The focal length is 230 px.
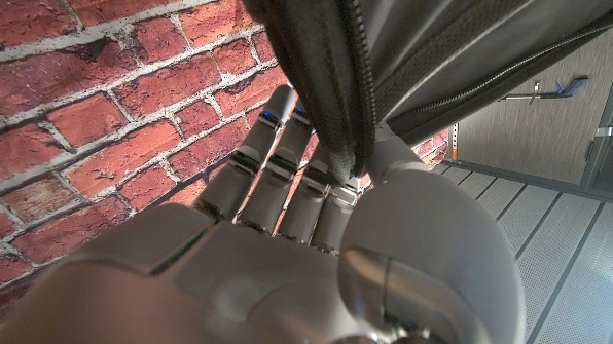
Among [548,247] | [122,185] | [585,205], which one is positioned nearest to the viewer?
[122,185]

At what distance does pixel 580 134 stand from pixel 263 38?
212.9 centimetres

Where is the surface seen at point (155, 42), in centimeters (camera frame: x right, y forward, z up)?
(-27.2, 44.3, 21.7)

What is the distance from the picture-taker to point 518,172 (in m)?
1.86

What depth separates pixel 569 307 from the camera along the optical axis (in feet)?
3.40

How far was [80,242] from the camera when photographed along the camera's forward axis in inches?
17.69

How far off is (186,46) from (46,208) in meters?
0.36

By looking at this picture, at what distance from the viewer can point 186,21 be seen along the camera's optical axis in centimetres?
46.5

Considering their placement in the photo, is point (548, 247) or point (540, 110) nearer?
point (548, 247)

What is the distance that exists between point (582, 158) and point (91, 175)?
2.52 meters

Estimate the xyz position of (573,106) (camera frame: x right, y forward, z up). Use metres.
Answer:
(1.749, 1.418, 0.397)

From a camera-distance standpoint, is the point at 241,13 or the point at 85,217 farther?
the point at 241,13

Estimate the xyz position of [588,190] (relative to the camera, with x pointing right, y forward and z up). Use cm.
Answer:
(201.8, 151.7, -12.2)

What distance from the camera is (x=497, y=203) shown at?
1.71 metres

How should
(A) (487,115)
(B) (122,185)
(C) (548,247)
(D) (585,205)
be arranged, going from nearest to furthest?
(B) (122,185)
(C) (548,247)
(D) (585,205)
(A) (487,115)

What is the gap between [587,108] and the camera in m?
1.37

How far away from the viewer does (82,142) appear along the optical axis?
0.41 m

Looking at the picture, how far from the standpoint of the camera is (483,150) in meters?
2.04

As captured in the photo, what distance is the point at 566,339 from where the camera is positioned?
94.3cm

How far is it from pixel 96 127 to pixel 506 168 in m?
2.63

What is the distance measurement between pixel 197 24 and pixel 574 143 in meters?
2.30

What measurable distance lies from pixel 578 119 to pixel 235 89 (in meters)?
2.15

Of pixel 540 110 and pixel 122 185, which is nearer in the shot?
pixel 122 185
